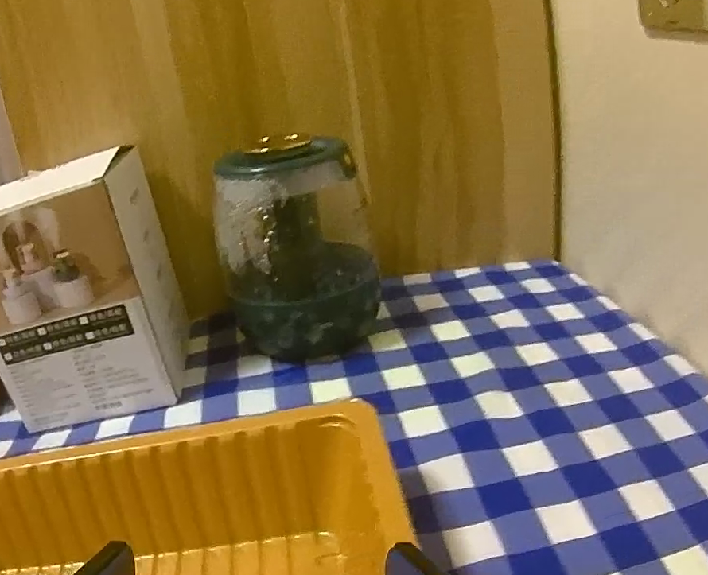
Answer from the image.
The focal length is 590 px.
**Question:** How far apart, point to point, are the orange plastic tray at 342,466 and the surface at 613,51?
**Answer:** 41.2 centimeters

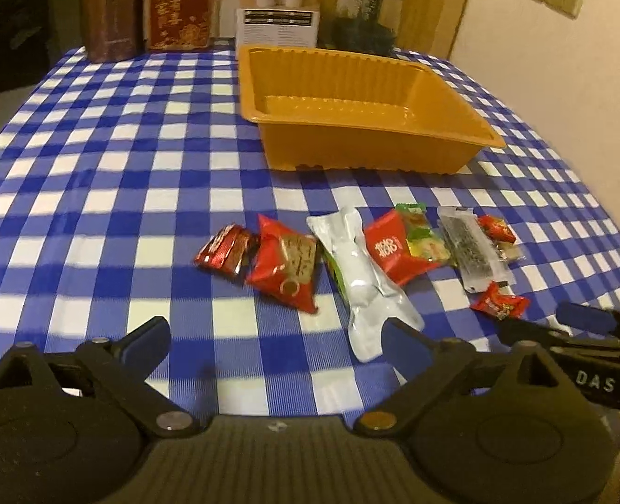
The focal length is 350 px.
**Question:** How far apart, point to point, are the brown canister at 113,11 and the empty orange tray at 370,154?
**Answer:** 45.5 centimeters

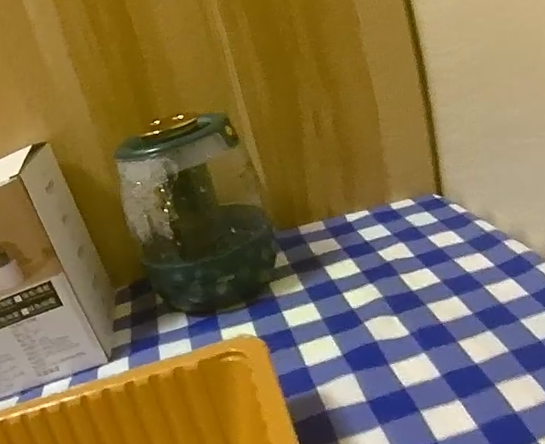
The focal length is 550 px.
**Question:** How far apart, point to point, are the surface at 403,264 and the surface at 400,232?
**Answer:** 6.7 centimeters

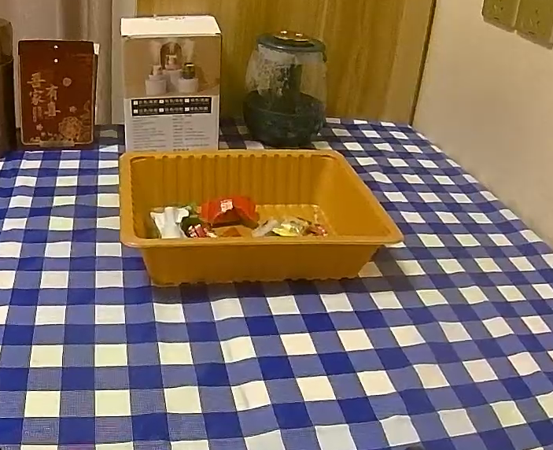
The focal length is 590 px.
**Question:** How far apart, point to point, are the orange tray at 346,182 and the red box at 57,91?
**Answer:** 41.3 centimeters

